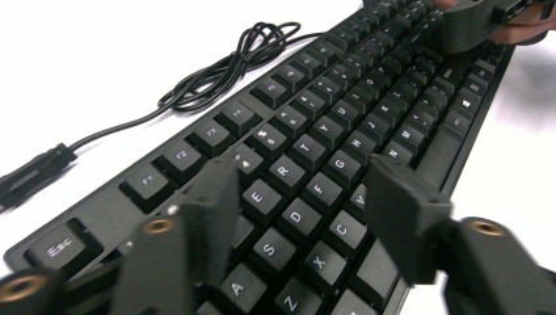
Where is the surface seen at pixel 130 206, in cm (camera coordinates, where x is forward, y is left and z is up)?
(11.9, 6.2, -2.1)

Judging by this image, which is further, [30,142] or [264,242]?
[30,142]

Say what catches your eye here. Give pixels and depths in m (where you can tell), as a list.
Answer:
- letter keys (341, 112): 0.167 m
- cable coil (223, 62)

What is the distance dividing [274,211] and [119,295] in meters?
0.08

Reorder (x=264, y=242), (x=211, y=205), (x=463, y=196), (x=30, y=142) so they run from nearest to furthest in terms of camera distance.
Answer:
(x=211, y=205) → (x=264, y=242) → (x=30, y=142) → (x=463, y=196)

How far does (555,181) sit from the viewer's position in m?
0.19

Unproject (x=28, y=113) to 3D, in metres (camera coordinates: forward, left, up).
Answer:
(0.159, 0.141, 0.025)

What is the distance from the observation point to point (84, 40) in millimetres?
202

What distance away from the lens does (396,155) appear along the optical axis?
15.6 centimetres

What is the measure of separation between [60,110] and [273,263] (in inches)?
5.94

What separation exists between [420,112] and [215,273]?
0.531 ft

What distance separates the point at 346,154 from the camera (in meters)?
0.15

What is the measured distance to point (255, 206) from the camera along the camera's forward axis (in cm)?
12.5

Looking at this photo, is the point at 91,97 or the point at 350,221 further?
the point at 91,97

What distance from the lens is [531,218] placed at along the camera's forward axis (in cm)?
16.8

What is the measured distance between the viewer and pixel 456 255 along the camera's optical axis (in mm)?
62

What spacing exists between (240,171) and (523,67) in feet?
0.96

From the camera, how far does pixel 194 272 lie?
0.232ft
